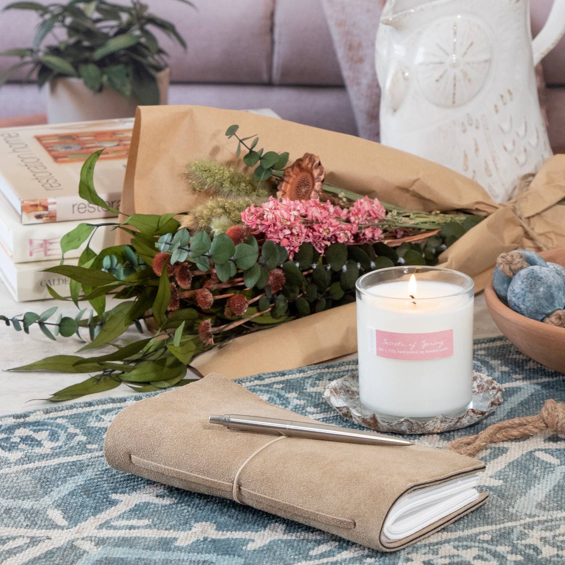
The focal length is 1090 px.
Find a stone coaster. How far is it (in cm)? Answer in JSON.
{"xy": [442, 423], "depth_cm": 68.7}
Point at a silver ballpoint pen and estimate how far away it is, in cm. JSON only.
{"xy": [304, 429], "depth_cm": 62.3}
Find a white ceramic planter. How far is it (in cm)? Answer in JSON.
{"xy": [91, 102], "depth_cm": 143.5}
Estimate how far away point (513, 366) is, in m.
0.790
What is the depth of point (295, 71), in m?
1.932
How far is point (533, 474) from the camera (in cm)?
64.7
